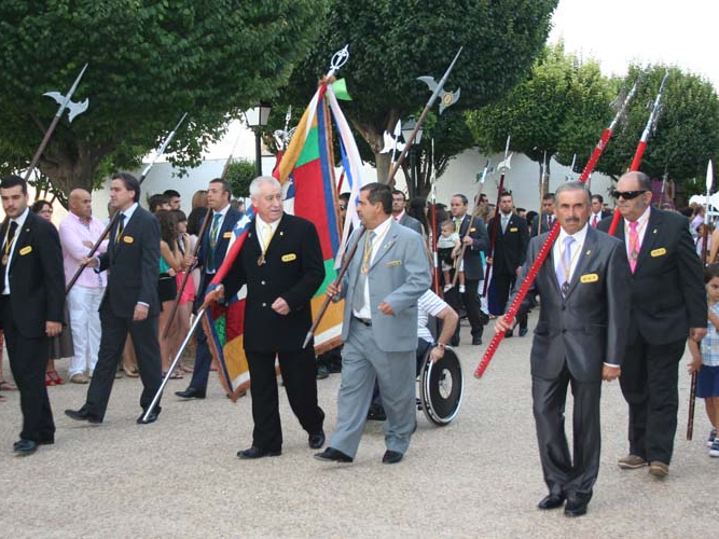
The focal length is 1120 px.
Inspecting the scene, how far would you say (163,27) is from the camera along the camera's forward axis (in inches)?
594

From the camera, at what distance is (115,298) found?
347 inches

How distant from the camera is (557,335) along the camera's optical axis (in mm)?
5963

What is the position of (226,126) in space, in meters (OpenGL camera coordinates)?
(-3.93, 4.23, -33.24)

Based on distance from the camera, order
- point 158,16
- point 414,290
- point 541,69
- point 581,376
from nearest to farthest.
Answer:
point 581,376
point 414,290
point 158,16
point 541,69

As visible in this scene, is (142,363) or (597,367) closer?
(597,367)

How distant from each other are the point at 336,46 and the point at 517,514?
20.4 m

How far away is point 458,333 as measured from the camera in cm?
1460

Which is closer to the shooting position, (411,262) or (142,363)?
(411,262)

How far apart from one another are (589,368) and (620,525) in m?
0.81

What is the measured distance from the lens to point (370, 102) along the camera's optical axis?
26390mm

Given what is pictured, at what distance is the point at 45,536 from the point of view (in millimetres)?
5637

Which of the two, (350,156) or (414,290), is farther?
(350,156)

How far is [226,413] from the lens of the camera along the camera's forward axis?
9264mm

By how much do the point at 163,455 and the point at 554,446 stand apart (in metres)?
2.87

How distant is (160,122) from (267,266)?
32.7 feet

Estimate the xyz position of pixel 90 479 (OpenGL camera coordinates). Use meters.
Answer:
(-1.66, -1.29, -6.90)

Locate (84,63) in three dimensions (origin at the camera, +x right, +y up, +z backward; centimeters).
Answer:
(-350, 263, -1429)

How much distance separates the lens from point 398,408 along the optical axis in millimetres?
7319

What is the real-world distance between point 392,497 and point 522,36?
20522 mm

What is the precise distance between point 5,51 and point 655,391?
1005 cm

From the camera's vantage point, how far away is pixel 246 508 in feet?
20.1

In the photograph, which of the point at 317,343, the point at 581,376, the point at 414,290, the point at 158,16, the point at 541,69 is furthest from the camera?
the point at 541,69
